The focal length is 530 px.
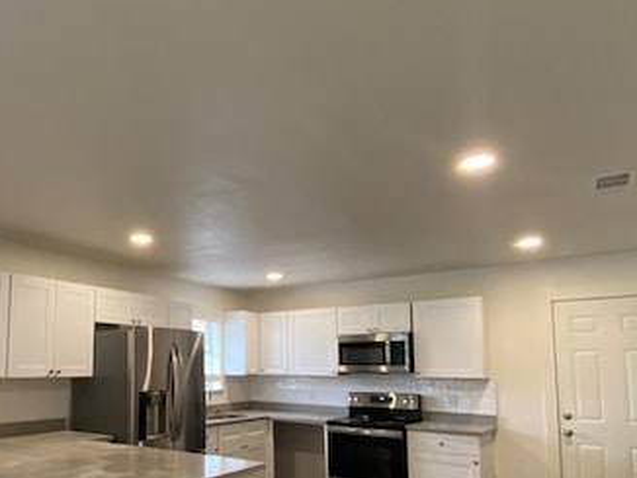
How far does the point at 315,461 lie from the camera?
5.85 metres

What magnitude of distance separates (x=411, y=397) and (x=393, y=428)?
0.59 meters

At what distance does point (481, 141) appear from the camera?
258cm

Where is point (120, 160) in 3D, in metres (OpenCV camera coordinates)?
(-0.93, -0.36, 2.43)

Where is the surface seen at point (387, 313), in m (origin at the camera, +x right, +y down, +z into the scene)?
(0.65, 0.78, 5.59)

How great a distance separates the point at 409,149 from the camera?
260cm

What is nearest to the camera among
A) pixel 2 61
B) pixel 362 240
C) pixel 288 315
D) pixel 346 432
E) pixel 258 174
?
pixel 2 61

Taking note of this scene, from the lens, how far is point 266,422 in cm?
559

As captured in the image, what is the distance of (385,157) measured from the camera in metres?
2.67

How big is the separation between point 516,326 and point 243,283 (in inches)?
108

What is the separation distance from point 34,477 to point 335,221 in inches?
94.1

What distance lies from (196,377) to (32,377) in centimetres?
149

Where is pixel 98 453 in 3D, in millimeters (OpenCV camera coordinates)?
(-1307, 1284, 2843)

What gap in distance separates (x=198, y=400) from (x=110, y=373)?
0.90m

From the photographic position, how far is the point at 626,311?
512cm

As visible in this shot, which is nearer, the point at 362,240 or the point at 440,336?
the point at 362,240

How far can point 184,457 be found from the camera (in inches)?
110

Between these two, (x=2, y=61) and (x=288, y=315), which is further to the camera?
(x=288, y=315)

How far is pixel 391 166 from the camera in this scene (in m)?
2.79

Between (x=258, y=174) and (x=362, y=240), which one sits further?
(x=362, y=240)

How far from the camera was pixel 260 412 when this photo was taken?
593 cm

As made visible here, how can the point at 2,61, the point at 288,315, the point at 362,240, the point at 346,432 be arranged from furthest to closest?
the point at 288,315 → the point at 346,432 → the point at 362,240 → the point at 2,61

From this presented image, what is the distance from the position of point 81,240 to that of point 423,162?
2487 mm
